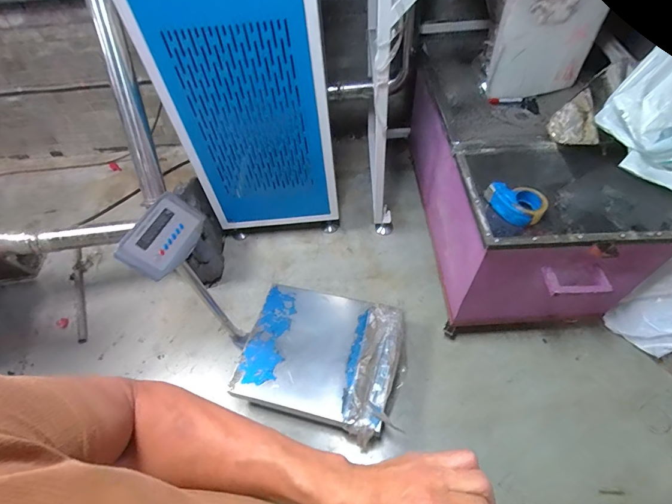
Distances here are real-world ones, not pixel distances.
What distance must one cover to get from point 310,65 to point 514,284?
3.491 ft

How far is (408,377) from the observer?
152.7 cm

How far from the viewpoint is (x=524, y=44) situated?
1324 mm

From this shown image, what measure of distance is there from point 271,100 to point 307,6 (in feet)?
1.168

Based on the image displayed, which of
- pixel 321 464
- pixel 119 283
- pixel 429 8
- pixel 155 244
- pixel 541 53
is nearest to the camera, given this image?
pixel 321 464

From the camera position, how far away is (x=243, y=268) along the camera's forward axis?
6.363 ft

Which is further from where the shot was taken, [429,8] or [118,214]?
[118,214]

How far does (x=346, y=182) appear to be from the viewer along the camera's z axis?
2.174 m

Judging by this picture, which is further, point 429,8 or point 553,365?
point 429,8

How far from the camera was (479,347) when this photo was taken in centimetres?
156.7

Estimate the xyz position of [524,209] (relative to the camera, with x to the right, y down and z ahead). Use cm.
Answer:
(54.6, -12.2, 106.4)

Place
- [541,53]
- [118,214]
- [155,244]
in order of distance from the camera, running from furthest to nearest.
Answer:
[118,214] > [541,53] > [155,244]

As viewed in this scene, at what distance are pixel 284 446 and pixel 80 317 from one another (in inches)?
76.22

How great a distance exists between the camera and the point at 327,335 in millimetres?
1508

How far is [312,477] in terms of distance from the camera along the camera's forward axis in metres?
0.348

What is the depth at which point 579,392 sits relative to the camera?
55.60 inches

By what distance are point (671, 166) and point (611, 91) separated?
11.70 inches

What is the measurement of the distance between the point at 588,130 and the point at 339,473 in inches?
51.06

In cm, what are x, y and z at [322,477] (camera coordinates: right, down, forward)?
(-1.3, 21.6, 34.8)

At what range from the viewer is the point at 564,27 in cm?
130.3

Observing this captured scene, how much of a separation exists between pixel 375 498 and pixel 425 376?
128.9 centimetres

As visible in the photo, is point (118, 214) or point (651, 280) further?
point (118, 214)

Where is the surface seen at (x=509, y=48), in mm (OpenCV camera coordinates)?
(626, -733, 1330)
